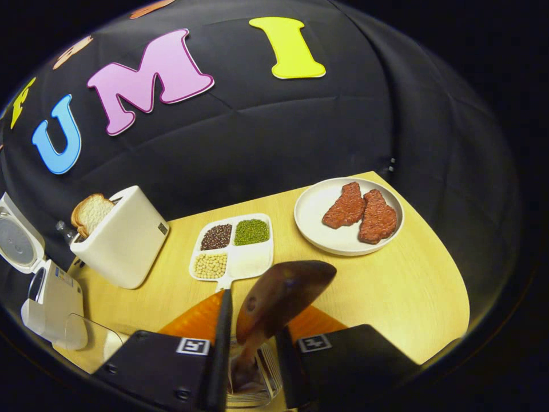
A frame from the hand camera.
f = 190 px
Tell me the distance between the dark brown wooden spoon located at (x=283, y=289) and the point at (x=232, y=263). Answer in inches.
Roughly 9.7 inches in a straight line.
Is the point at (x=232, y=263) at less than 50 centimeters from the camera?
Yes
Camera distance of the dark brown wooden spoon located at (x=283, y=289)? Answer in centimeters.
Estimated at 5.8 centimeters.
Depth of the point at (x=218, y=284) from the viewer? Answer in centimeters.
24.8 centimeters.
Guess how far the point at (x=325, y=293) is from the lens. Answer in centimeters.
Roughly 21.7 centimeters.
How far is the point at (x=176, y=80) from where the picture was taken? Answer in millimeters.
Approximately 316 millimeters.
